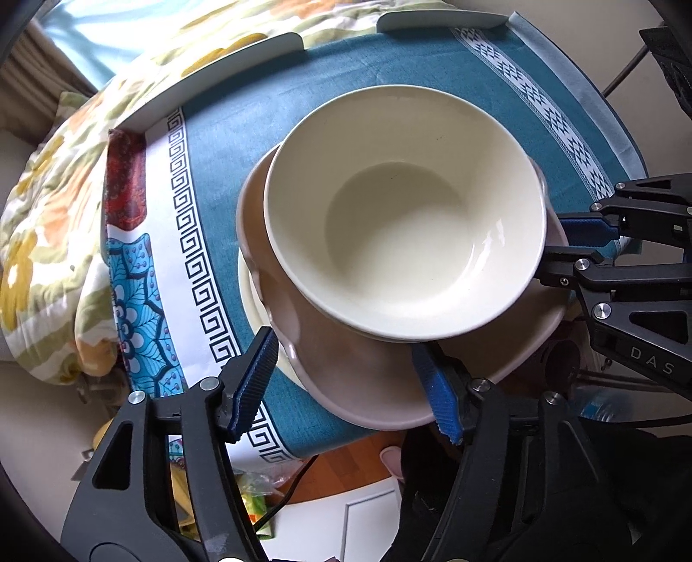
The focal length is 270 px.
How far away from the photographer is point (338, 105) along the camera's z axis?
110mm

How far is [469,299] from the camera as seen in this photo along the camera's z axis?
116 millimetres

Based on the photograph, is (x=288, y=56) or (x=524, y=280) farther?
(x=288, y=56)

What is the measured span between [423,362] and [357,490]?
3.513 ft

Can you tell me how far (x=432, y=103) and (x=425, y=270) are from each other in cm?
8.8

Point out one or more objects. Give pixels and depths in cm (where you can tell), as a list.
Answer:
- wavy-rimmed pink plate (368, 385)
- cream plate (253, 298)
- cream bowl (402, 242): 13.9 cm

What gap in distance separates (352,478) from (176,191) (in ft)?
3.537

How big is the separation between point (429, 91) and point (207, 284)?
20.8 centimetres

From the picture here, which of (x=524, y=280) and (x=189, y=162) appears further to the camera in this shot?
(x=189, y=162)

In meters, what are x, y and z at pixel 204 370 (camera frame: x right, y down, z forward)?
(-0.115, 0.085, 0.184)

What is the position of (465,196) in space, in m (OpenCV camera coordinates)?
(0.068, -0.040, 0.137)

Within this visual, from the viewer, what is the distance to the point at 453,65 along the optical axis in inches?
9.59

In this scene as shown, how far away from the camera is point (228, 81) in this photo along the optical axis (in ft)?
0.809

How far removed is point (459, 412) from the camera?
6.6 centimetres

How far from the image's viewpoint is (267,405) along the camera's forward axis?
175mm

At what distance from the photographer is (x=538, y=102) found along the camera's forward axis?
0.229m

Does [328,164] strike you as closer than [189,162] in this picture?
Yes

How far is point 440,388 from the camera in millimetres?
81
